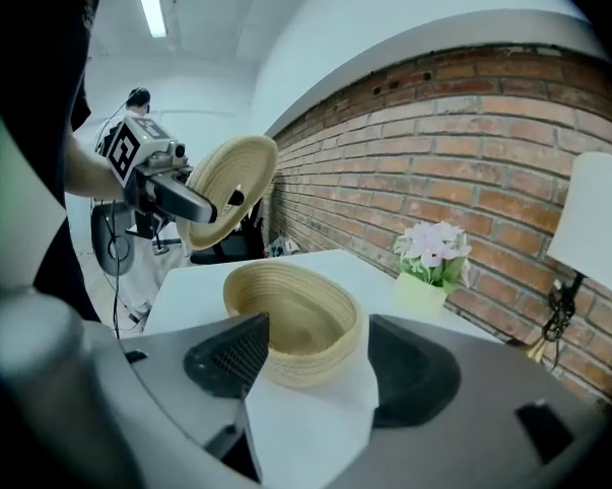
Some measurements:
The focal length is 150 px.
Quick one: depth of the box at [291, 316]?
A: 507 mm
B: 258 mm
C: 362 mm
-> B: 258 mm
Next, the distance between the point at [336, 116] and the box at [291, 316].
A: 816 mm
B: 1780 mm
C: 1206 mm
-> A: 816 mm
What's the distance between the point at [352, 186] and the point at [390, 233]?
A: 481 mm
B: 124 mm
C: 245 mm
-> C: 245 mm
